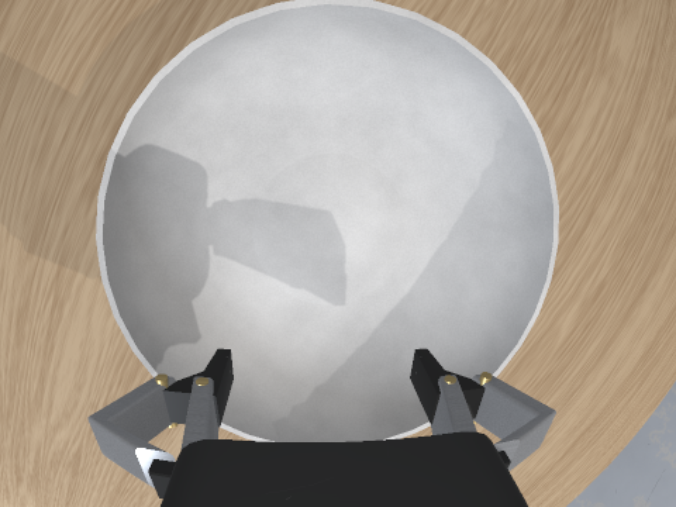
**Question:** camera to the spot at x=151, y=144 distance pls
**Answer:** 11.9 centimetres

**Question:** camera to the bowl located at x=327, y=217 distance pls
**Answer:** 16.5 centimetres

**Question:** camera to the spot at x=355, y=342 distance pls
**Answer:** 18.0 centimetres

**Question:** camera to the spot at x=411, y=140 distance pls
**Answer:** 15.5 centimetres

